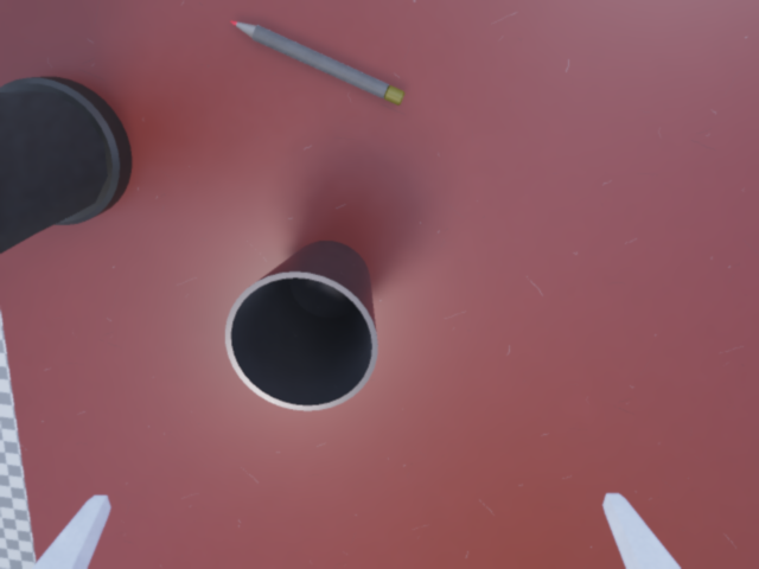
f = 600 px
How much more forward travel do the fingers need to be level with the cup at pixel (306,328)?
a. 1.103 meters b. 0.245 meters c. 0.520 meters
b. 0.245 meters

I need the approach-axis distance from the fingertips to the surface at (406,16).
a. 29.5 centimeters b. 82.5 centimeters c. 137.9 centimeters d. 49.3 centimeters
a. 29.5 centimeters

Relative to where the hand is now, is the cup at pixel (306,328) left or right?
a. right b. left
b. left

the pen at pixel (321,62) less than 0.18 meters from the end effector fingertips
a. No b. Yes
a. No

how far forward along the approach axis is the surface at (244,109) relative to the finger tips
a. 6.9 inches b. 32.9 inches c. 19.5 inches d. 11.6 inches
d. 11.6 inches

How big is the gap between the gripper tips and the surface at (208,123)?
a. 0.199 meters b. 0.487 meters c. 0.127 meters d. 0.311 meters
d. 0.311 meters

